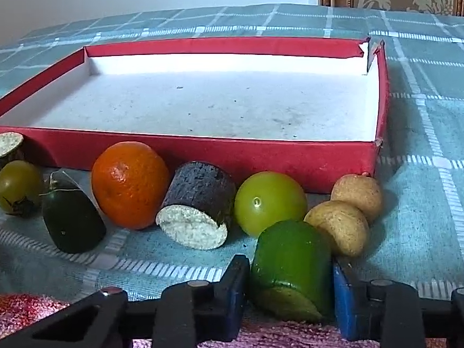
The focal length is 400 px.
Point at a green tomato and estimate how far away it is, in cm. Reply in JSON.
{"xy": [267, 198], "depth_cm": 17.0}
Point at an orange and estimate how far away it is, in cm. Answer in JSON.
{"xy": [129, 177], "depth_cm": 17.7}
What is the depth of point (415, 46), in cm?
44.9
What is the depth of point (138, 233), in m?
0.195
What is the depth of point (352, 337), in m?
0.092
